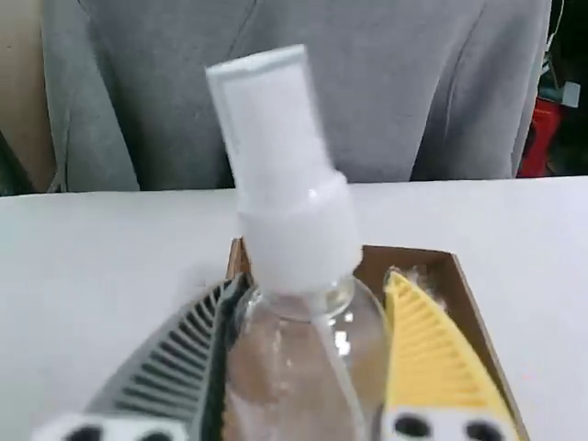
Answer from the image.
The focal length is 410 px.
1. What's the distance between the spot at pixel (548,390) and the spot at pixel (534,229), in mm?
218 mm
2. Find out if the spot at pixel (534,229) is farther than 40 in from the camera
No
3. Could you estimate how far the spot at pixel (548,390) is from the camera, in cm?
30.1 cm
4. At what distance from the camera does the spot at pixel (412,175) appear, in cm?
57.9 cm
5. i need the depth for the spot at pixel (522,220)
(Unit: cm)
47.9 cm
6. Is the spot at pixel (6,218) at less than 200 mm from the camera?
No
